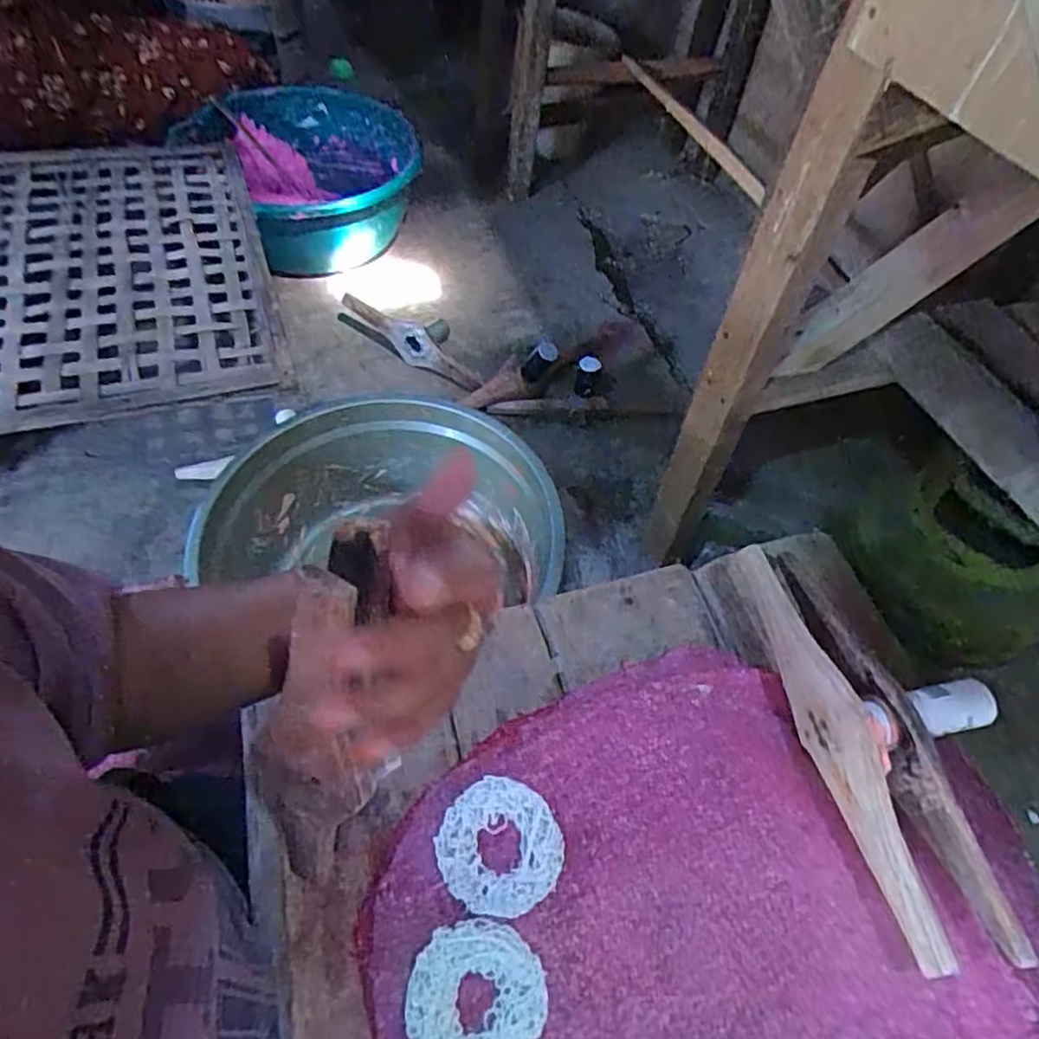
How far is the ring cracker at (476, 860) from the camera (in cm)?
45.1
